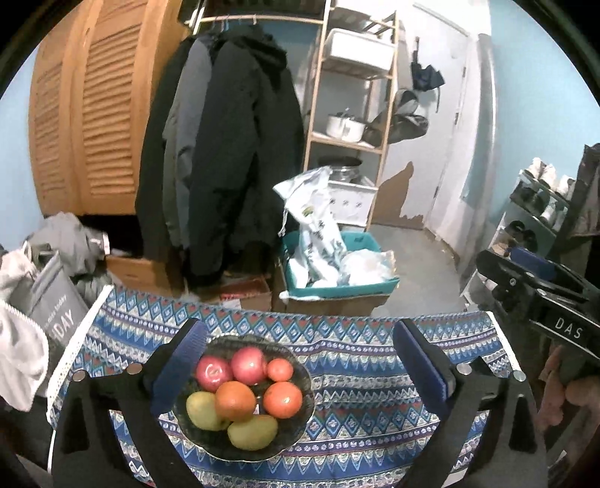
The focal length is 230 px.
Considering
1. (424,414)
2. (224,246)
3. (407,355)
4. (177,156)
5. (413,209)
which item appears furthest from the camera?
(413,209)

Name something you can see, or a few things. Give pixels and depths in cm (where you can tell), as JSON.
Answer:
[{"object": "wooden shelf", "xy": [350, 144], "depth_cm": 76.3}, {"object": "teal bin", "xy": [338, 278], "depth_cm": 71.1}, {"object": "dark glass bowl", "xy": [300, 428]}, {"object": "grey bag", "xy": [56, 304]}, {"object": "blue patterned tablecloth", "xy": [360, 360], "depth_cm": 43.3}]

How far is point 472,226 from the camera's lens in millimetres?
1309

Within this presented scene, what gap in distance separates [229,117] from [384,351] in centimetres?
67.2

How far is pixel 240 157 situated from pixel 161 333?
46.6 centimetres

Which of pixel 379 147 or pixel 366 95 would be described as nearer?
pixel 379 147

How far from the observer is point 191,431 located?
260 mm

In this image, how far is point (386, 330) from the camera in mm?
499

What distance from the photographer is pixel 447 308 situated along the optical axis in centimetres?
113.6

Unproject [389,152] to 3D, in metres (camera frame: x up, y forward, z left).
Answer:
(0.760, 1.527, -0.691)

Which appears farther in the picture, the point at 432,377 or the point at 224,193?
the point at 224,193

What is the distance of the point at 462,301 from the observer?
1.192m

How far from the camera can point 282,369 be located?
0.362 meters

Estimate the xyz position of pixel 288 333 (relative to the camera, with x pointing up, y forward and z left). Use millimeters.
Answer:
(-173, 475, 22)

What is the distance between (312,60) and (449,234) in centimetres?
168.5

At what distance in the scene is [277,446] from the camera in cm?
28.1

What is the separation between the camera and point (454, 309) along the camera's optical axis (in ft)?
3.709

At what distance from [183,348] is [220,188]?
0.515m
